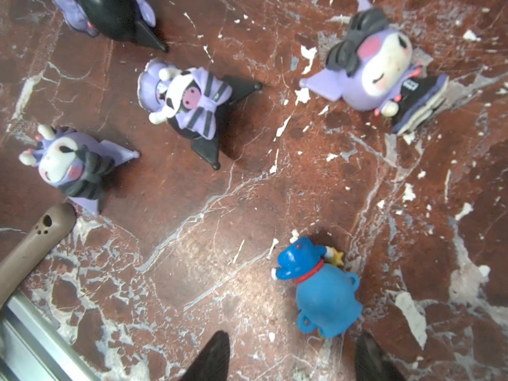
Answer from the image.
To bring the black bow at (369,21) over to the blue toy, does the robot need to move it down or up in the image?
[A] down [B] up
A
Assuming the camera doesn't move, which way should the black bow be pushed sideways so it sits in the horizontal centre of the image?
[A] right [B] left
B
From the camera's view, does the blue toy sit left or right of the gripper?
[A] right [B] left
A
